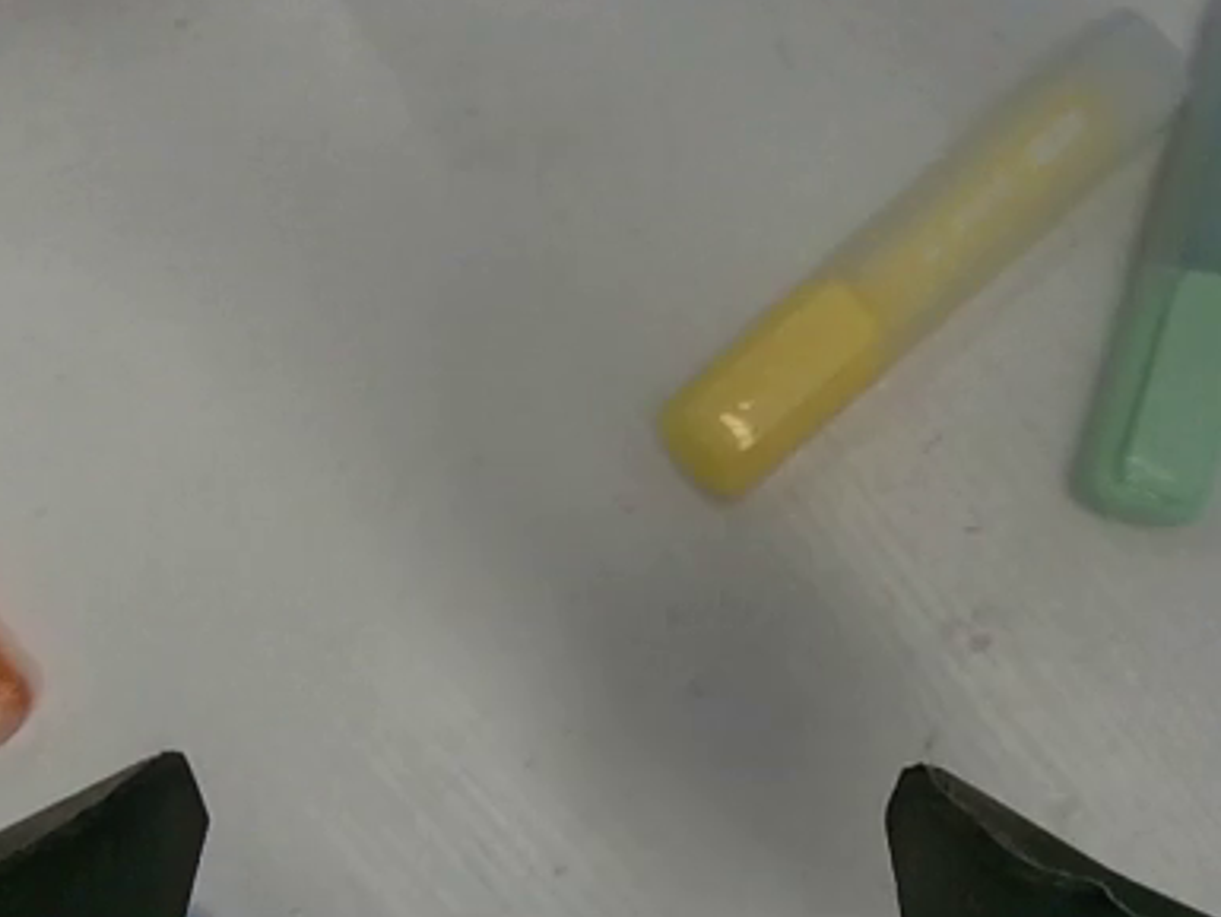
Name the side of the green highlighter @ (1213,236) where the yellow highlighter @ (911,249) is, right or left.
[A] right [B] left
B
If the yellow highlighter @ (911,249) were pushed straight away from the green highlighter @ (1213,236), which way would it move from the camera's view, left or right?
[A] right [B] left
B
